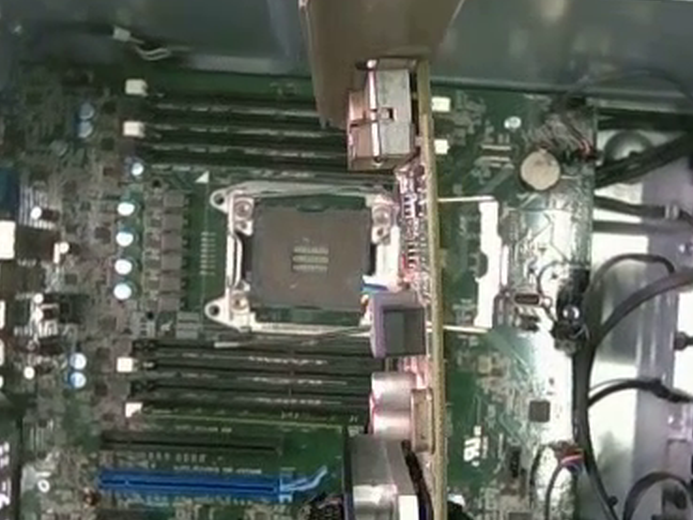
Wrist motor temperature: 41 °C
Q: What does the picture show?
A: It shows a green motherboard with a processor socket, long dark slots and a blue slot, with a board standing edge-on in front and black cables on the right.
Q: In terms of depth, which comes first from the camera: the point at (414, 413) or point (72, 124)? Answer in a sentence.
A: Of point (72, 124) and the point at (414, 413), the one nearer the lens is the point at (414, 413).
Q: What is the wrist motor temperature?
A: The wrist motor temperature is 41 °C.
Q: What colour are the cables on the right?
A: The cables on the right are mostly black.
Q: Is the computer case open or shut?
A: The case is open, with its insides showing.
